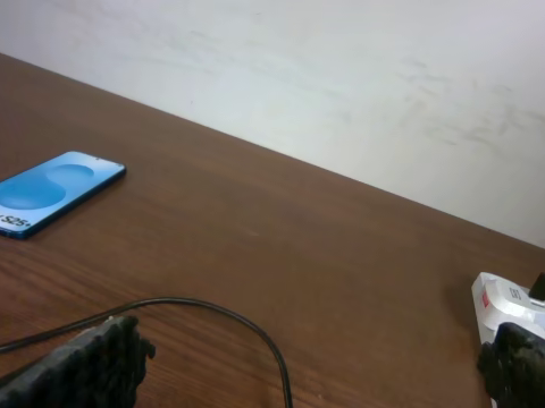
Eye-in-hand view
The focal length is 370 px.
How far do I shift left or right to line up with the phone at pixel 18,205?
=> Should be 28.3 cm to the left.
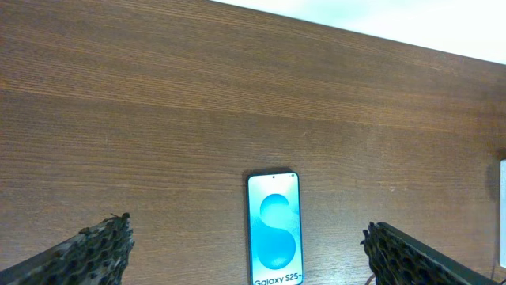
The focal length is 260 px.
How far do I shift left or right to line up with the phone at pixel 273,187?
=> Should be 2.7 cm to the right.
